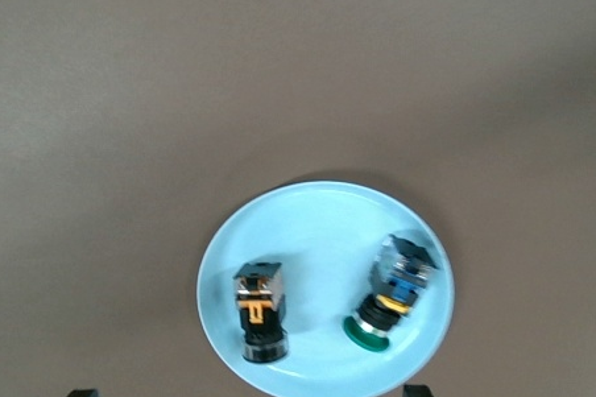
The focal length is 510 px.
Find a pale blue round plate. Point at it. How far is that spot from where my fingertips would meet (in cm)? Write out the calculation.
Where the fingertips would meet: at (254, 396), depth ≈ 16.4 cm
Pale blue round plate: at (322, 227), depth ≈ 37.2 cm
Forward = object depth - fingertip depth = 37.2 - 16.4 = 20.8 cm
Right of the fingertips ≈ 3.6 cm
Down from the fingertips ≈ -4.5 cm
Distance = √(forward² + right² + down²) = √(20.8² + 3.6² + (-4.5)²) = 21.6 cm
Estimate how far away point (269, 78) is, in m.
0.341
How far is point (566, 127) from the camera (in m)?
0.342
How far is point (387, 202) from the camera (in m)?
0.354
